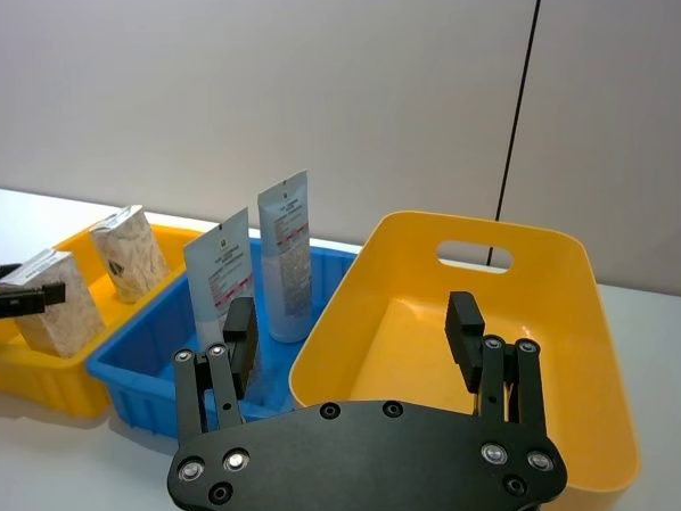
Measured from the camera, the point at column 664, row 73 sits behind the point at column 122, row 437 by 3.4 inches.
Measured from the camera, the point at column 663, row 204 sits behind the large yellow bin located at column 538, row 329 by 2.9 inches.
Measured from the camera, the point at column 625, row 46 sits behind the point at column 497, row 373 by 11.9 inches.
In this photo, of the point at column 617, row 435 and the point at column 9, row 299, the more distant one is the point at column 9, row 299.
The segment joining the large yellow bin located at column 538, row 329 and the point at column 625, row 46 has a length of 11.7 inches.
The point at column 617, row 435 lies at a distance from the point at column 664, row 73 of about 15.4 inches.
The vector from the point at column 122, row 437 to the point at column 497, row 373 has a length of 13.3 inches.
